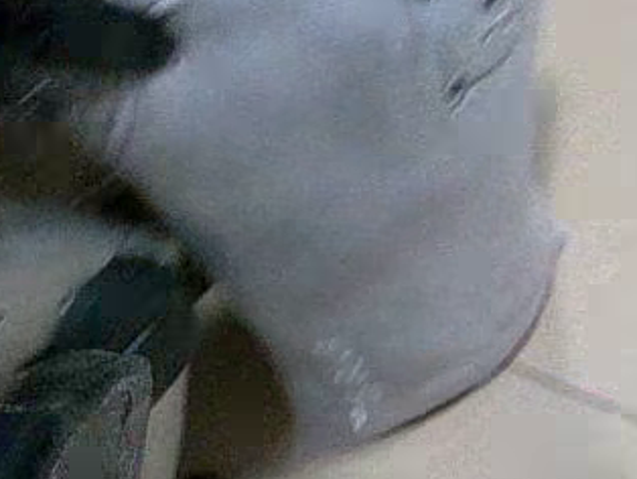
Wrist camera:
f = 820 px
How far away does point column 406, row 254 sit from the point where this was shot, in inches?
Maybe 19 in.

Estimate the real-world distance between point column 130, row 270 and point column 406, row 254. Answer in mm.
The distance is about 179 mm.

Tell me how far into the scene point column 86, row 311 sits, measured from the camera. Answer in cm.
Looks like 36 cm.

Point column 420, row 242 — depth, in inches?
19 in.

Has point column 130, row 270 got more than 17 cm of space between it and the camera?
yep

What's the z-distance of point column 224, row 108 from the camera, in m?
I'd say 0.37 m.

